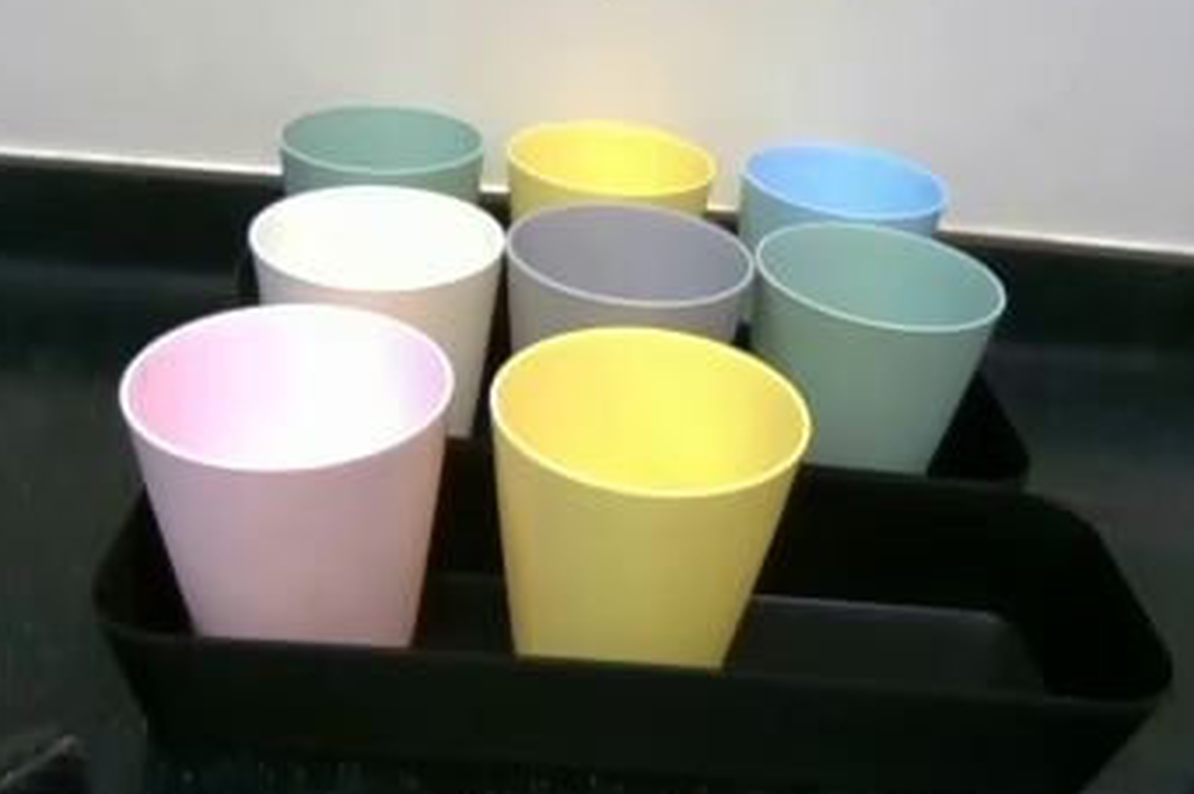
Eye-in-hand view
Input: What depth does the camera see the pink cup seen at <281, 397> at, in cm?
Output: 29.4 centimeters.
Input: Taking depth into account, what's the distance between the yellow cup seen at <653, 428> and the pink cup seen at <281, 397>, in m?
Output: About 0.096 meters, straight-line.
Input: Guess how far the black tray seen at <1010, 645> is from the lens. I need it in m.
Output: Approximately 0.329 meters.
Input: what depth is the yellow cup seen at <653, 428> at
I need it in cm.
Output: 29.4 centimeters or so.
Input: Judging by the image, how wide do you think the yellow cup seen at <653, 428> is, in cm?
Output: Close to 6.2 centimeters.
